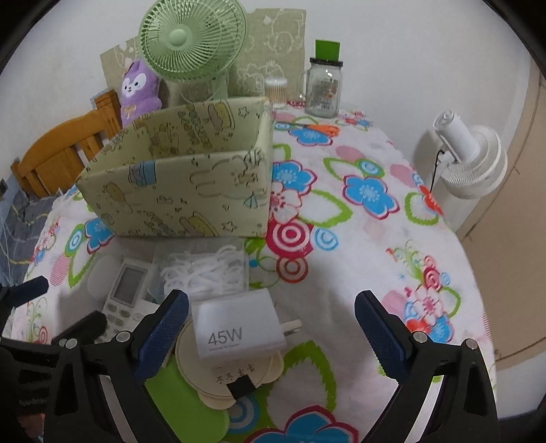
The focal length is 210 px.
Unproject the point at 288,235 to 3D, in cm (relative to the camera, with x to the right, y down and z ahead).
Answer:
(1.7, 0.3, 21.2)

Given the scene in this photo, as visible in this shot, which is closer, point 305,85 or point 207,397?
point 207,397

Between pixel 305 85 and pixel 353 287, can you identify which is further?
pixel 305 85

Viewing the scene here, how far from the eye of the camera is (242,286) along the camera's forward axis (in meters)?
0.164

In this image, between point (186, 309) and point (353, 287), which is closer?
point (186, 309)

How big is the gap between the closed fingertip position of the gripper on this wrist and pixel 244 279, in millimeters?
45

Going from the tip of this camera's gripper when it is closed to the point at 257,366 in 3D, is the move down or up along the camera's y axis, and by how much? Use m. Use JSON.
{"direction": "down", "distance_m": 0.058}

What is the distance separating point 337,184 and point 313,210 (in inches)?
2.46

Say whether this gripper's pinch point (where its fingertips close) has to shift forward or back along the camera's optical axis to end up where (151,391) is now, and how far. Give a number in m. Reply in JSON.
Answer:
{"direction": "back", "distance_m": 0.019}

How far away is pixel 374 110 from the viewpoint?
509 millimetres

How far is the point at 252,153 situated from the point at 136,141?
213mm

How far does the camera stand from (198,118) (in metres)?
0.239

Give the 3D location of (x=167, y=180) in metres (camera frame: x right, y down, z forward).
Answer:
(-0.080, -0.041, 0.144)

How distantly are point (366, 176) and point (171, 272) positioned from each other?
276mm

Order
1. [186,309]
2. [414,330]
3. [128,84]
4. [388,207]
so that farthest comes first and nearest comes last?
[128,84], [388,207], [414,330], [186,309]

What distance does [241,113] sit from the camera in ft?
0.778

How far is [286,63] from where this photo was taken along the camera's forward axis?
0.415 metres

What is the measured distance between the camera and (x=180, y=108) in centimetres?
22.6

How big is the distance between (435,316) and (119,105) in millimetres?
844

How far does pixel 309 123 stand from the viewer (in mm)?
387

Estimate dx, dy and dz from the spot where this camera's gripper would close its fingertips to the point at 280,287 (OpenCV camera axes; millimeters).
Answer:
(6, 11, 49)

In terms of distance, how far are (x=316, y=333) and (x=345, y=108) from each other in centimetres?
55.1

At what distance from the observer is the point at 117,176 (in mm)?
135

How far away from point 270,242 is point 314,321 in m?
0.088

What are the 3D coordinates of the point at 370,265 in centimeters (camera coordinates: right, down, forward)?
(9.6, 3.2, 18.8)

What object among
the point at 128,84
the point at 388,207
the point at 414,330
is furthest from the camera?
the point at 128,84

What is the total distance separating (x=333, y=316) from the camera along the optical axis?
160 mm
